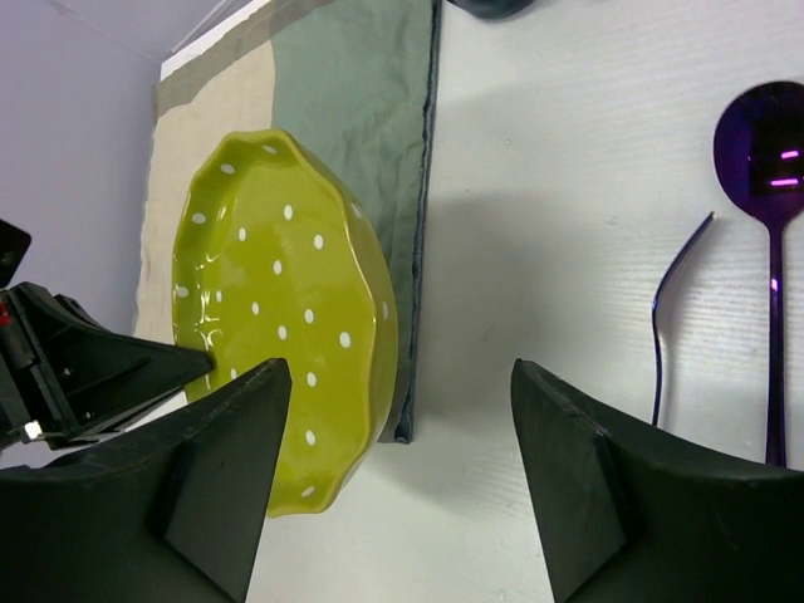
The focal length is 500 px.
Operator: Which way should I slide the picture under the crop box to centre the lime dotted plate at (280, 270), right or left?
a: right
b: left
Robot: a
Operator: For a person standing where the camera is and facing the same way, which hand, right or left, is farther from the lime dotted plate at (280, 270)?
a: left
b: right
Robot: b
